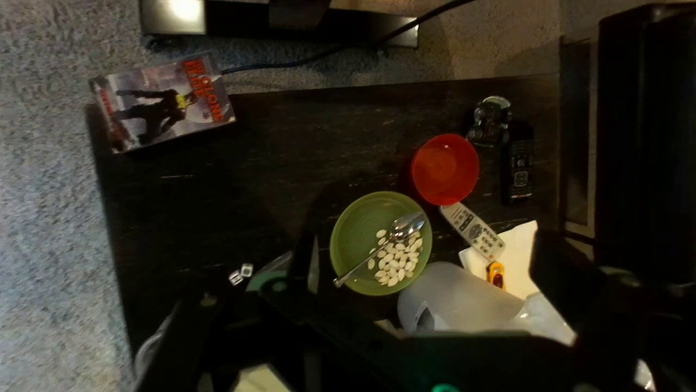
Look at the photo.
Input: Does the DVD case @ (163, 104) have to shift right or left so it's in the horizontal middle of the photo?
Output: Right
Input: The grey remote is the target. Which way does the green plate @ (353, 234) have to move in the image to reach it, right or left?
Output: Right
Input: Hey, quick question: would the grey remote be too wide for the gripper if the fingers open to 0.9in?
Output: Yes
Input: Compared to the grey remote, which way vertically is the DVD case @ (163, 104) in the image, down or up?
Output: Up
